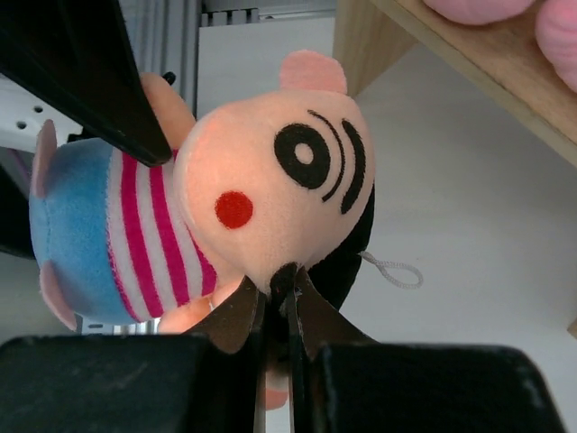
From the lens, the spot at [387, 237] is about 16.8 inches away.
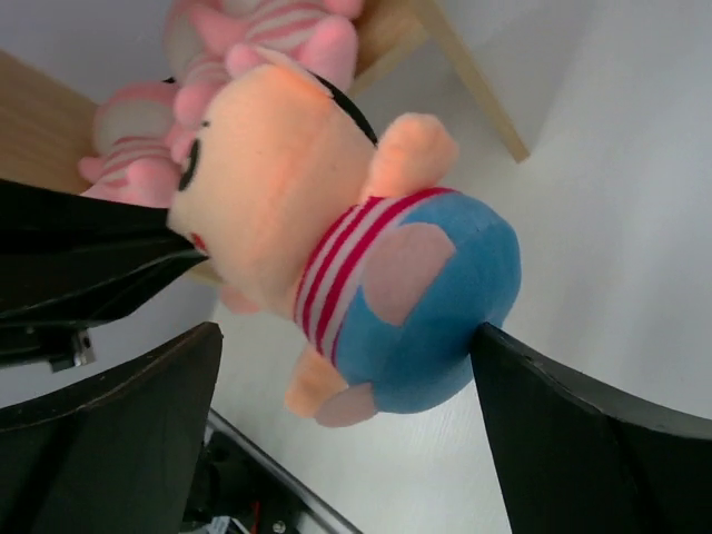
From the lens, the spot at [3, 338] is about 6.3 inches away.
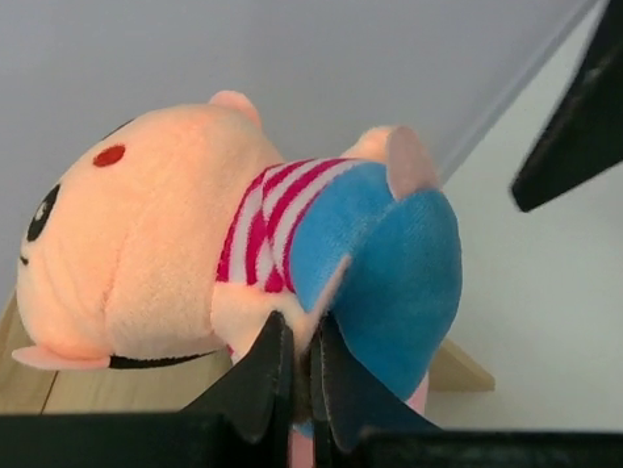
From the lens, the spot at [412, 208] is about 5.7 inches away.
